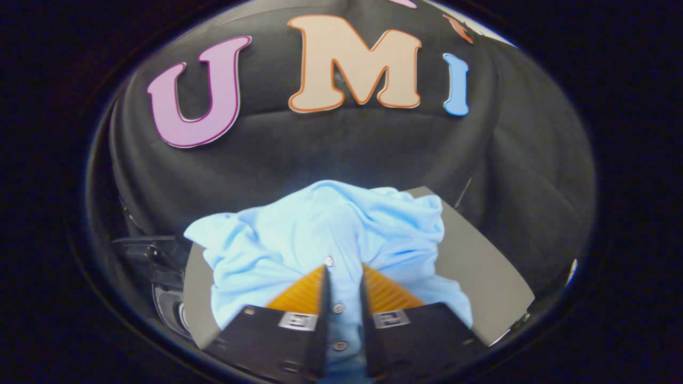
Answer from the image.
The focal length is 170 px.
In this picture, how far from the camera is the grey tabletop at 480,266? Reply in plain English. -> From the lens, the grey tabletop at 480,266 is about 19.6cm away.
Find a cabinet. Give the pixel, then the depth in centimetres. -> No cabinet in view, so I can't say.
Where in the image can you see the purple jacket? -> I don't see any purple jacket in this image.
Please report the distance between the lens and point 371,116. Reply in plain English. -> The distance from the camera to point 371,116 is 38.7cm.
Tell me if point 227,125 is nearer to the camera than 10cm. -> No.
